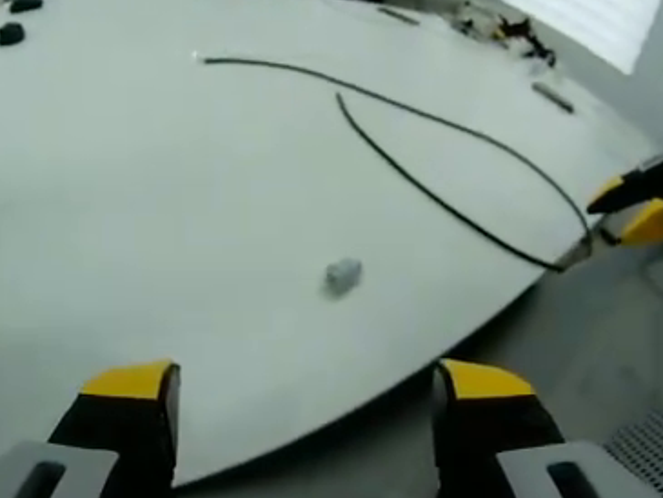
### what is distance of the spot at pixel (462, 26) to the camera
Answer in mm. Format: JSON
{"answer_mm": 1344}

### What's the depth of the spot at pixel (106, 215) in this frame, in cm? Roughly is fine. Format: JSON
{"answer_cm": 30}

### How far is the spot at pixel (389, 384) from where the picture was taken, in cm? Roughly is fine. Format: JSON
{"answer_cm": 27}

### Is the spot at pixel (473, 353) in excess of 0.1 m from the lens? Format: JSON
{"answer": true}

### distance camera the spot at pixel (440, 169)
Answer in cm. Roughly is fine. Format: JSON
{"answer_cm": 50}

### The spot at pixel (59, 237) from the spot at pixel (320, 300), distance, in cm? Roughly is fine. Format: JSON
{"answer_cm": 23}

